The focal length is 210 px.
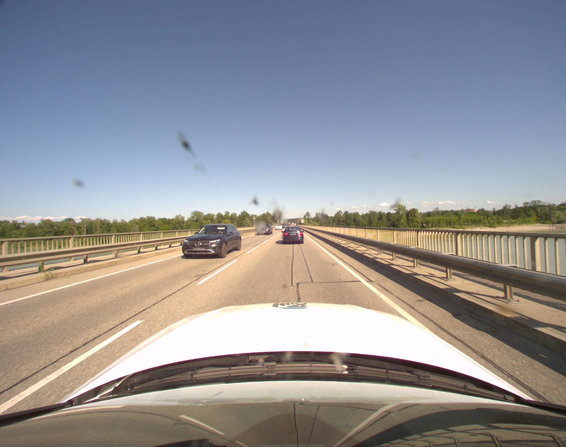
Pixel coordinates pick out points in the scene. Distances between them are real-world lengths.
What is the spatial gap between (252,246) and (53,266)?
33.1 feet

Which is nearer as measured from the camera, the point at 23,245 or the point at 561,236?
the point at 561,236

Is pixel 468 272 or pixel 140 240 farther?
pixel 140 240

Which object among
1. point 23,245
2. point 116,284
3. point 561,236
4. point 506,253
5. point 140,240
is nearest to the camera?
point 561,236

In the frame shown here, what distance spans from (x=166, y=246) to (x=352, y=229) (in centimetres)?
1342

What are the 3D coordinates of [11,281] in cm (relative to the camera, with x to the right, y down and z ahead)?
(-693, 146, 532)

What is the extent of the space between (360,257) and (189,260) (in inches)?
294

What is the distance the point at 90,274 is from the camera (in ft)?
21.7

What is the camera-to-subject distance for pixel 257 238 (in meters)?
23.4

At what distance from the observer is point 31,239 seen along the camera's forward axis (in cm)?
706

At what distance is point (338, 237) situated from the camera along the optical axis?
1688cm

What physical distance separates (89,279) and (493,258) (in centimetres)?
1054

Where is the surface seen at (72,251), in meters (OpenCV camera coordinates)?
(-7.09, 0.94, 7.01)

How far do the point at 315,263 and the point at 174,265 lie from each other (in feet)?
17.8

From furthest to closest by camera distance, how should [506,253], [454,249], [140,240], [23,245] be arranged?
[140,240], [23,245], [454,249], [506,253]

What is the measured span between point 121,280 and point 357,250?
9.33 m

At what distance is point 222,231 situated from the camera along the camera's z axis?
1295 centimetres

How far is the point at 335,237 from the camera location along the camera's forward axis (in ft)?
60.1

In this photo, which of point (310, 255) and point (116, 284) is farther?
point (310, 255)

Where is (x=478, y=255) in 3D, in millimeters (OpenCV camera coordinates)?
(4937, 850, 5443)

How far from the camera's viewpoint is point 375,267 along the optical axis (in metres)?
7.38

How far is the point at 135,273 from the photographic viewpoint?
22.3 feet

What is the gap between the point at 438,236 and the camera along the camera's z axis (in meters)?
6.82
